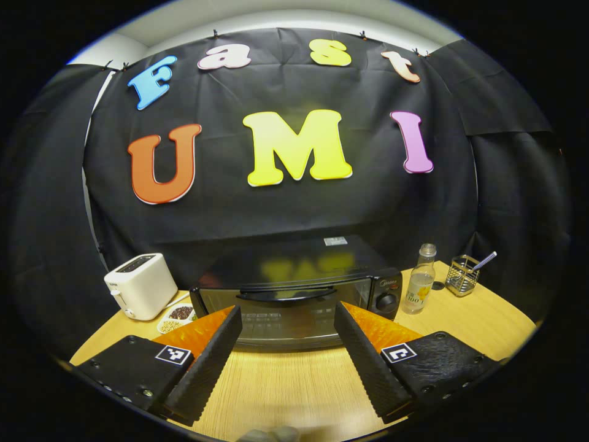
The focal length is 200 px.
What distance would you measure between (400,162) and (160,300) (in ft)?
2.994

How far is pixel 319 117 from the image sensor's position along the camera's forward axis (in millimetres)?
573

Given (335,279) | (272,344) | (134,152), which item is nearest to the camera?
(335,279)

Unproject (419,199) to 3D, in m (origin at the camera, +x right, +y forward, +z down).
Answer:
(0.461, 0.611, -0.094)

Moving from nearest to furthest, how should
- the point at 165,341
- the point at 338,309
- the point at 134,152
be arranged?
1. the point at 165,341
2. the point at 338,309
3. the point at 134,152

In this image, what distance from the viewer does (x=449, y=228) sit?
0.630 metres

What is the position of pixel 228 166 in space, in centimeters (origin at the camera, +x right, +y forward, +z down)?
(-20.0, 55.3, -19.1)

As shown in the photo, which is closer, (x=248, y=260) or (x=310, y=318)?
(x=310, y=318)

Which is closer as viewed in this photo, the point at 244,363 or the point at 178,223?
the point at 244,363

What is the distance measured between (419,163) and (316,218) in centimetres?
45.6

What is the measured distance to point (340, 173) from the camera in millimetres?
585

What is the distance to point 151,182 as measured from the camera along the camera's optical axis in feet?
1.708

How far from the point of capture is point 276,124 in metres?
0.561

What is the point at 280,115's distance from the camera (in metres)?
0.563

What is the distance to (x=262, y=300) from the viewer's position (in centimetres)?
23.0

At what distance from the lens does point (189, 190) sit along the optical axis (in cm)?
54.3

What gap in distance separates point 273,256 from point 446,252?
75.9 centimetres

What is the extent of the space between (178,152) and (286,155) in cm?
35.8

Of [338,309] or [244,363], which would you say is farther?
[244,363]

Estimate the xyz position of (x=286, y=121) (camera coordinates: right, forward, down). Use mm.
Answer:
(-25, 566, -369)

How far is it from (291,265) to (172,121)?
2.236ft

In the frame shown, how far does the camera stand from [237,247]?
22.33 inches

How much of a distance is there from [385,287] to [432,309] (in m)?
0.254
